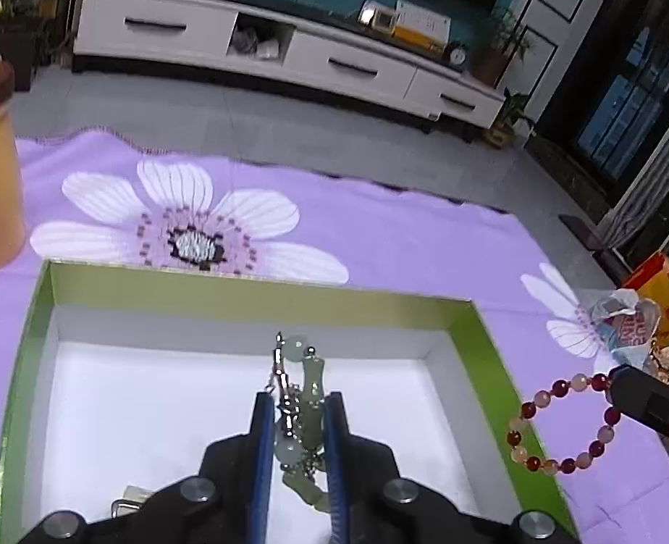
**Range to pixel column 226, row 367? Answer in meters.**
0.276 m

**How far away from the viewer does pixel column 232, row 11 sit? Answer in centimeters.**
144.3 cm

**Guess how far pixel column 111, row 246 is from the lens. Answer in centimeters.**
31.4 cm

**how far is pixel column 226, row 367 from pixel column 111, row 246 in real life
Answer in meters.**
0.137 m

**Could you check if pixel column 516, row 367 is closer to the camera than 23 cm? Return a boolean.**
false

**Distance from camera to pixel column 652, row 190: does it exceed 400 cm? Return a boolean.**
false

